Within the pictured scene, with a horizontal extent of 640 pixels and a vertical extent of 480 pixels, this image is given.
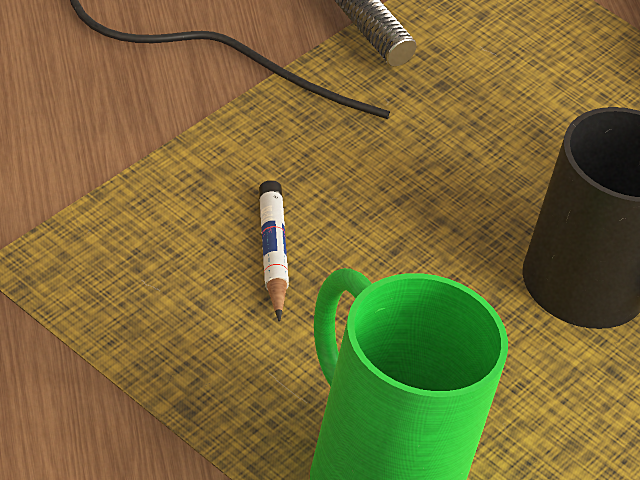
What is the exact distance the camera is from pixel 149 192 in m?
1.118

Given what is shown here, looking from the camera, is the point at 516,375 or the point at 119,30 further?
the point at 119,30

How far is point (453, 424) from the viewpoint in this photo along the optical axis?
3.048 feet

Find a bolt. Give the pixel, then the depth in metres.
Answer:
[380, 29], 1.202 metres

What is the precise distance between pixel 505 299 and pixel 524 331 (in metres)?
0.022

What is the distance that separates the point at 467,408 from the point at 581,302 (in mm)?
181

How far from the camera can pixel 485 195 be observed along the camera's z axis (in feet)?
3.790

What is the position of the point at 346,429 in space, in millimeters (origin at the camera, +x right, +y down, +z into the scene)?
(11, 82, 950)

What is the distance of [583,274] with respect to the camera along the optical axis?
3.527 feet

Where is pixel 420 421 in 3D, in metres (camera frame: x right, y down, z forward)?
(0.042, 0.076, 0.923)

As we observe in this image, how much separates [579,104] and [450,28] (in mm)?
88

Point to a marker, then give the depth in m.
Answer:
(274, 243), 1.091 m

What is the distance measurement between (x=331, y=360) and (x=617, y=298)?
0.527ft

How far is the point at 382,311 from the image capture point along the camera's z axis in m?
0.967

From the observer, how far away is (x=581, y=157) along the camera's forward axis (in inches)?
43.14

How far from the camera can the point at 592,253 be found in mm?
1064

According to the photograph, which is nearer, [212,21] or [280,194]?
[280,194]

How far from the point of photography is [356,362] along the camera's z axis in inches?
36.36

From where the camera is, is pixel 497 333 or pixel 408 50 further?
pixel 408 50
